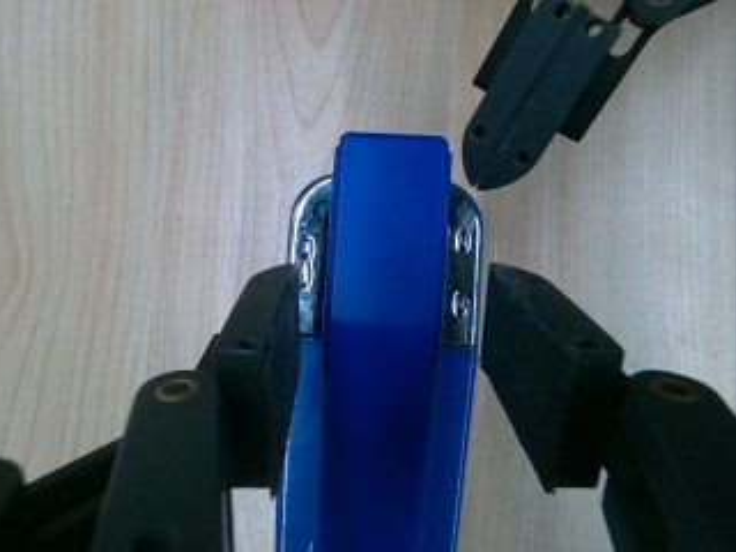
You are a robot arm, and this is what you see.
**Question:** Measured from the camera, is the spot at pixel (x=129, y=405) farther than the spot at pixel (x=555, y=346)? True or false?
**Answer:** True.

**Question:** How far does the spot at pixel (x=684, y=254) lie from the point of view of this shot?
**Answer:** 15.4 cm.

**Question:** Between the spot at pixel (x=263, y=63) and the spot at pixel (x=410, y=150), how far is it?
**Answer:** 10.0 cm.

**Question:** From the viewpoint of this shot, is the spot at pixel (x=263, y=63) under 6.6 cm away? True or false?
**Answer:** False.

